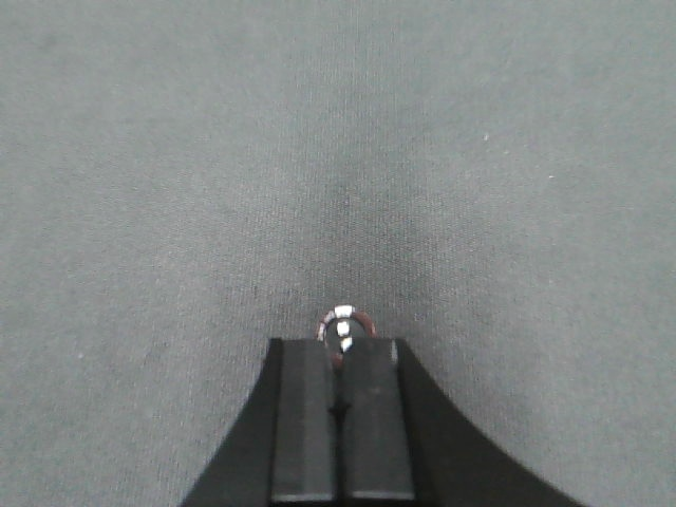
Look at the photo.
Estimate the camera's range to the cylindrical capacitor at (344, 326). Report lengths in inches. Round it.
7 inches
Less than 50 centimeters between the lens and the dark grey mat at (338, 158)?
Yep
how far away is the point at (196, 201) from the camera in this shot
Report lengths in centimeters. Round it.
33 centimeters
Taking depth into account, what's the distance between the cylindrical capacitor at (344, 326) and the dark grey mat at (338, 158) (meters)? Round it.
0.19 meters
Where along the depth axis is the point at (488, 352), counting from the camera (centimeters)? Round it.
29 centimeters
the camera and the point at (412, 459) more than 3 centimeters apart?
Yep
